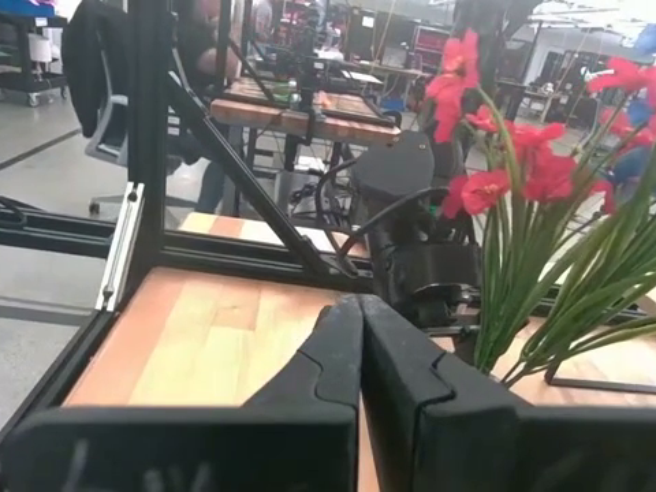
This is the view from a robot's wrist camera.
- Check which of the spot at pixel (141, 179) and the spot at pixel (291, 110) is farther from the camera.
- The spot at pixel (291, 110).
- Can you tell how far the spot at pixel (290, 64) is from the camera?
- 6.0 feet.
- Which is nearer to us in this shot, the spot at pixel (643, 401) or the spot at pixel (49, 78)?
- The spot at pixel (643, 401).
